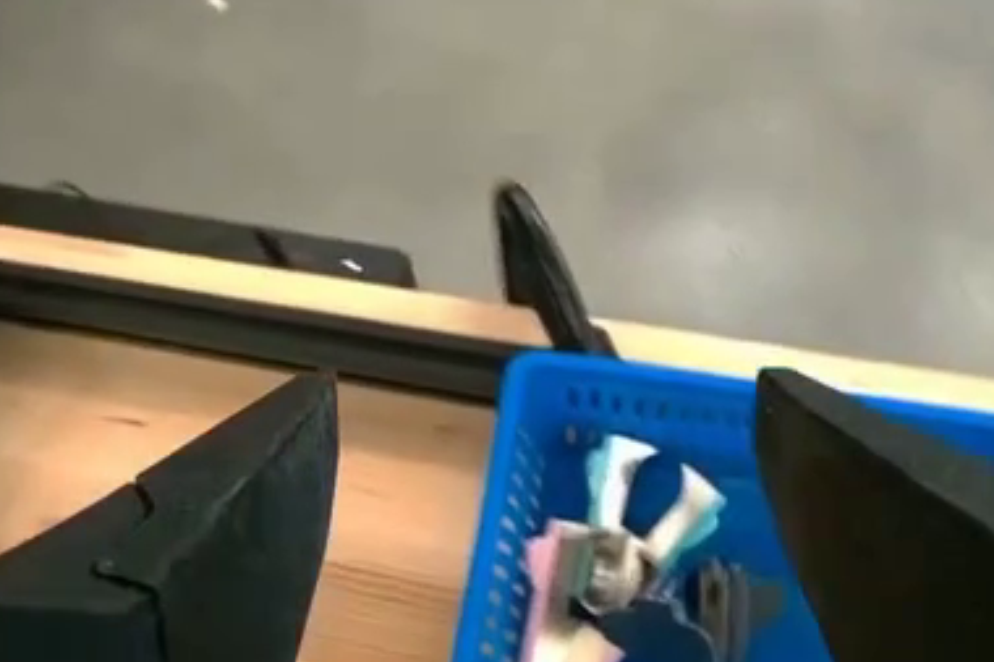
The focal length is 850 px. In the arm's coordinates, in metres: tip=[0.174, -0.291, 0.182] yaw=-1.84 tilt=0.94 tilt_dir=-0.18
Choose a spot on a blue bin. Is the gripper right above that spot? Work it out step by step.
Blue bin: pixel (576, 399)
Where the gripper would land: (588, 627)
Gap right in the picture ≈ 0.001 m
Gap up in the picture ≈ 0.067 m
Picture right, in the arm's axes = (cos(yaw), sin(yaw)) = (cos(-1.84), sin(-1.84)) = (-0.266, -0.964)
Picture up, in the arm's axes = (-sin(yaw), cos(yaw)) = (0.964, -0.266)
Move = gap right × picture right + gap up × picture up = 0.001 × (-0.266, -0.964) + 0.067 × (0.964, -0.266) = (0.064, -0.019) m
New position = tip + move = (0.174, -0.291) + (0.064, -0.019) = (0.238, -0.310) m
Distance to move = √(0.064² + (-0.019)²) = 0.067 m
Lined up (within 0.02 m)? 0.067 ≥ 0.02, so no
